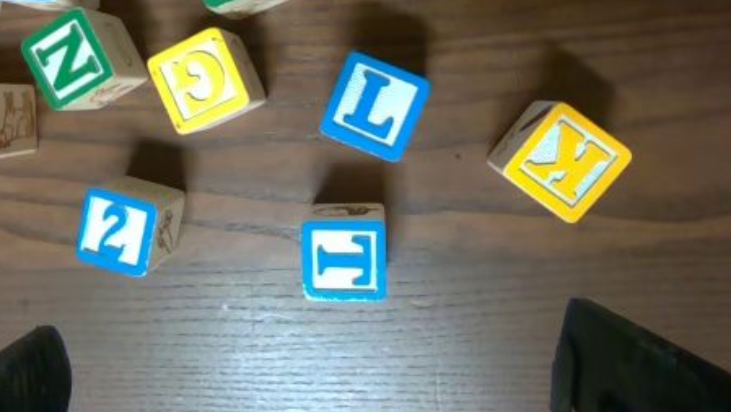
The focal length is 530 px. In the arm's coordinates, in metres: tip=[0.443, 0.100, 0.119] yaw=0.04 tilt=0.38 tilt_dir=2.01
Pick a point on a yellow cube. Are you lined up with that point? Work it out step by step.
Yellow cube: pixel (202, 70)
Where the gripper would land: (340, 244)
Offset right in the image ≈ -0.050 m
Offset up in the image ≈ 0.061 m
Image right, in the arm's axes = (cos(yaw), sin(yaw)) = (cos(0.04), sin(0.04)) = (0.999, 0.040)
Image up, in the arm's axes = (-sin(yaw), cos(yaw)) = (-0.040, 0.999)
Move = offset right × image right + offset up × image up = -0.050 × (0.999, 0.040) + 0.061 × (-0.040, 0.999) = (-0.052, 0.059) m
Goal = tip + move = (0.443, 0.100) + (-0.052, 0.059) = (0.391, 0.159) m
Distance to move = √((-0.052)² + 0.059²) = 0.079 m
Lined up (within 0.02 m)? 0.079 ≥ 0.02, so no
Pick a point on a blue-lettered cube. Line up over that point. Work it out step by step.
Blue-lettered cube: pixel (376, 105)
Where the gripper would land: (340, 244)
Offset right in the image ≈ 0.012 m
Offset up in the image ≈ 0.049 m
Image right, in the arm's axes = (cos(yaw), sin(yaw)) = (cos(0.04), sin(0.04)) = (0.999, 0.040)
Image up, in the arm's axes = (-sin(yaw), cos(yaw)) = (-0.040, 0.999)
Move = offset right × image right + offset up × image up = 0.012 × (0.999, 0.040) + 0.049 × (-0.040, 0.999) = (0.010, 0.049) m
Goal = tip + move = (0.443, 0.100) + (0.010, 0.049) = (0.453, 0.149) m
Distance to move = √(0.010² + 0.049²) = 0.050 m
Lined up already (within 0.02 m)? 0.050 ≥ 0.02, so no
